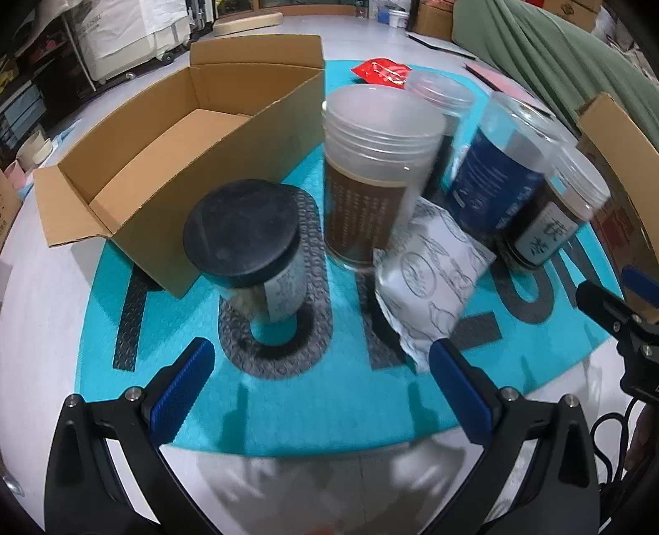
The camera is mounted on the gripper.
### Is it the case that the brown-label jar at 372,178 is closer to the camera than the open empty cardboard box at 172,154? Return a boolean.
true

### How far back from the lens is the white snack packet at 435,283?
about 14.7 cm

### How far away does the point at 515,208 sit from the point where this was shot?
about 15.2 cm

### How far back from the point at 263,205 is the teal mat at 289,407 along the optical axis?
about 2.0 cm

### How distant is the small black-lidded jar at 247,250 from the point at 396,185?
about 7.9 cm

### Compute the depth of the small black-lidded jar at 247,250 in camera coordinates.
about 11.1 cm

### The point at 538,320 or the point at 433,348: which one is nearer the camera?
the point at 433,348

